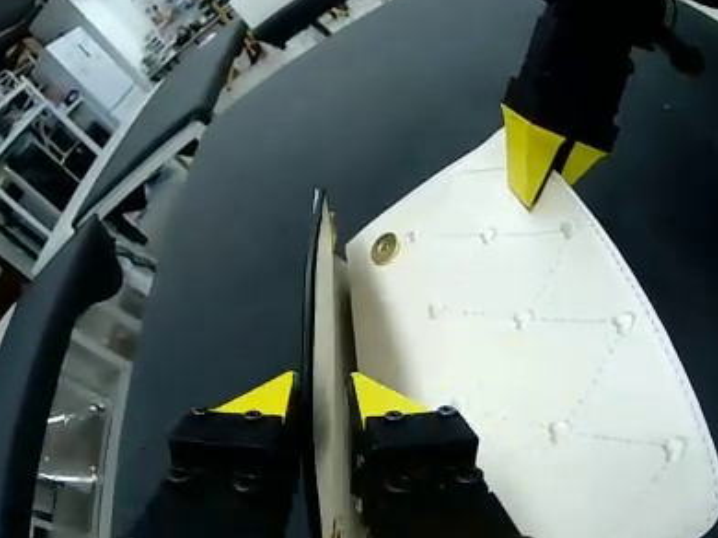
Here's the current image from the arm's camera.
Q: Who's farther from the camera here, the round metal snap at pixel (387, 247) or the spot at (428, 518)?
A: The farther one is the round metal snap at pixel (387, 247).
Q: The spot at (142, 118) or the spot at (350, 183): which one is nearer the camera?
A: Going with the spot at (350, 183).
Q: Under 470 centimetres from the camera, the spot at (35, 203)?
A: yes
